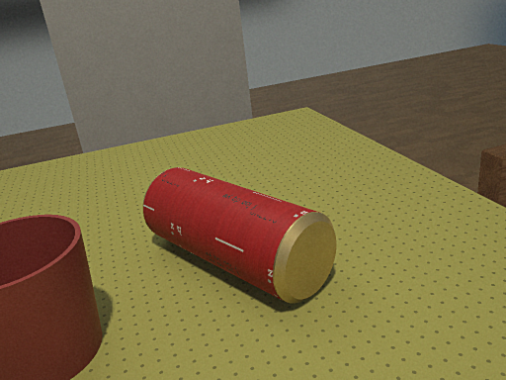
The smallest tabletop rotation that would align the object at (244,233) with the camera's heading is 42°.
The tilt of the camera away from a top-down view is 65°.
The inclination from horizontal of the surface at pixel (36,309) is 86°.
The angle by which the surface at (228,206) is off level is 25°.
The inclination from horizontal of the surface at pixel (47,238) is 86°.
